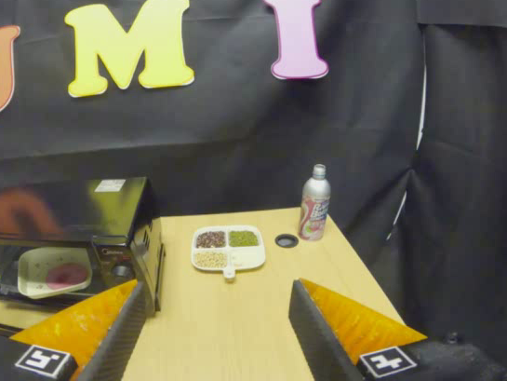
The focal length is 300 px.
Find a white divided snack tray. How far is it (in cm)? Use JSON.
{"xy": [246, 254], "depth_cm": 60.1}
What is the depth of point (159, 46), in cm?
71.1
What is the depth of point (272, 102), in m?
0.776
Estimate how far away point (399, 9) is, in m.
0.666
